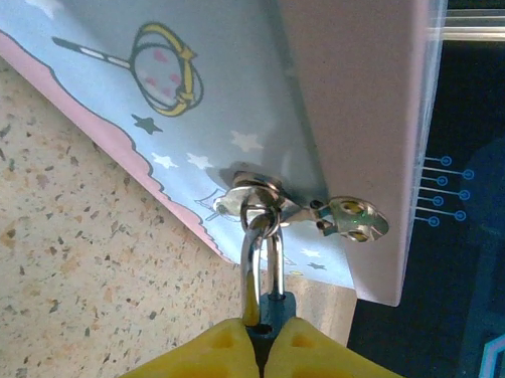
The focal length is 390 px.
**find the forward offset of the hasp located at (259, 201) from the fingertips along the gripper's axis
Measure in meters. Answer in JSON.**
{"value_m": 0.010}

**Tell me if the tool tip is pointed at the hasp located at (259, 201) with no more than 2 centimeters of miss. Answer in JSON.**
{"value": false}

